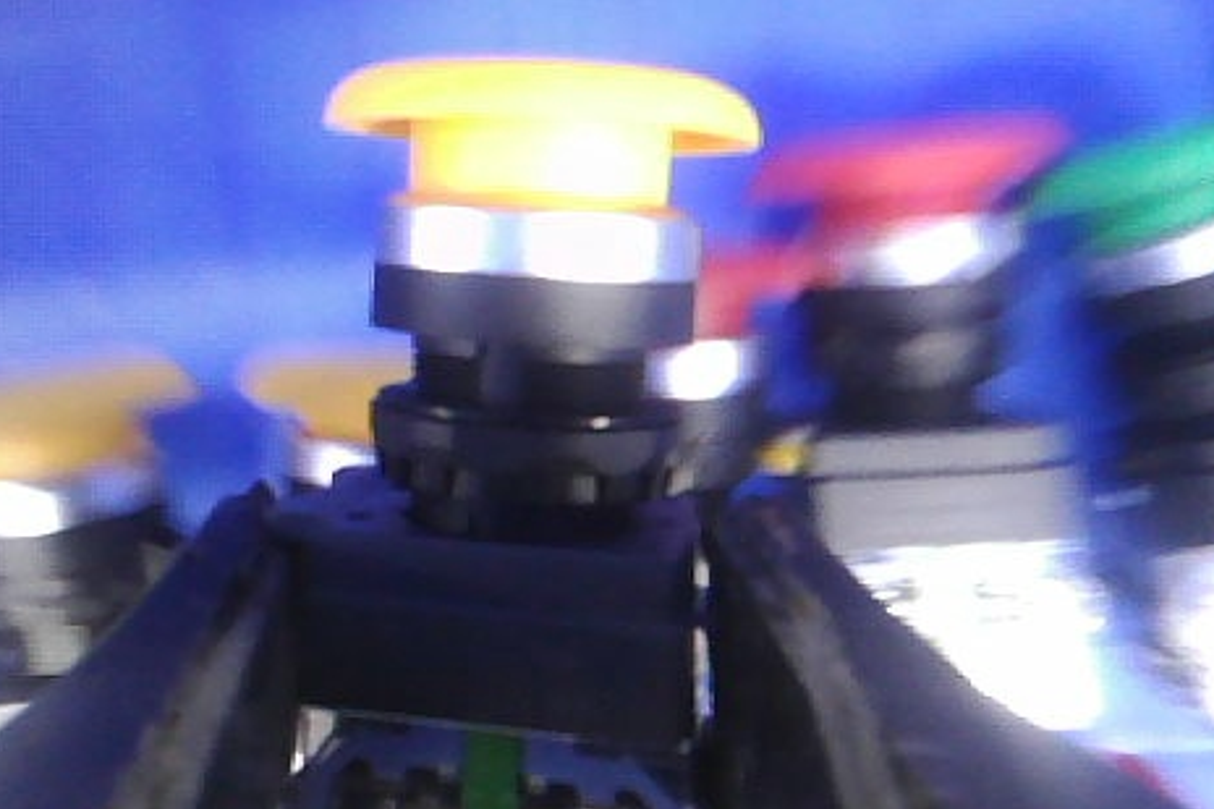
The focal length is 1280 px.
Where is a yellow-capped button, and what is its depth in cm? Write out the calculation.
Position in the image: (532, 132)
Edge pixels: (539, 204), (545, 60)
Apparent size = √((545 - 539)² + (204 - 60)²) = 144 px
True size ≈ 1.2 cm
Depth = focal length × true size / apparent size = 1280 × 1.2 / 144 = 10.7 cm
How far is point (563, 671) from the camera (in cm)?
10.3
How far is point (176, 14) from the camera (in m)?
0.207
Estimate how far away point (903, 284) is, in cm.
18.1
